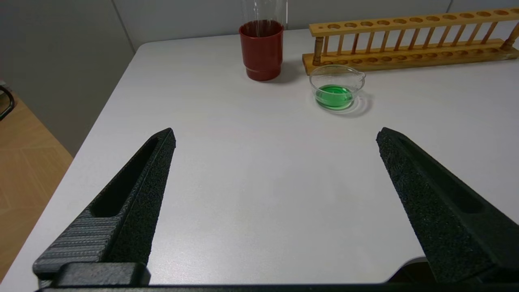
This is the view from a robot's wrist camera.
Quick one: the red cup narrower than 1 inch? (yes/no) No.
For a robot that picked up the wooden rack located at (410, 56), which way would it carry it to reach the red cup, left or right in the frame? Left.
